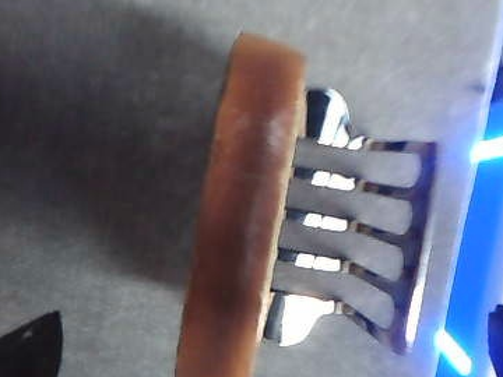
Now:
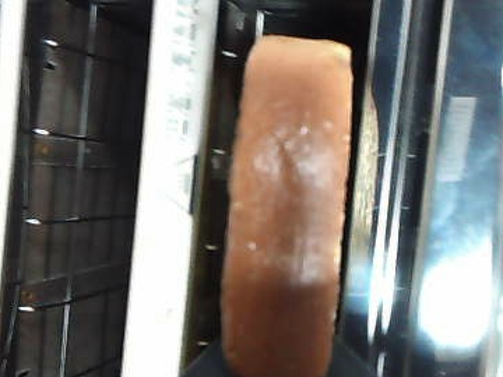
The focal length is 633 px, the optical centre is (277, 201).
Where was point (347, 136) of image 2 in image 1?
moved
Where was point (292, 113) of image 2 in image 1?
moved
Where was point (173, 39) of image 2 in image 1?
out of view
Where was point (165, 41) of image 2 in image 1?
out of view
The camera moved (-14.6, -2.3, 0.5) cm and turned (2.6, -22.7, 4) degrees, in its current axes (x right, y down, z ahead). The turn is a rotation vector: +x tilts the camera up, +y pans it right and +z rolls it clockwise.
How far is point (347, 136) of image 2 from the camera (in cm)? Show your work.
Match in image 1: it moved, so can't triangulate
Depth ~ 9.1 cm
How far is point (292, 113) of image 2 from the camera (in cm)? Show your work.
Match in image 1: it moved, so can't triangulate
Depth ~ 8.8 cm
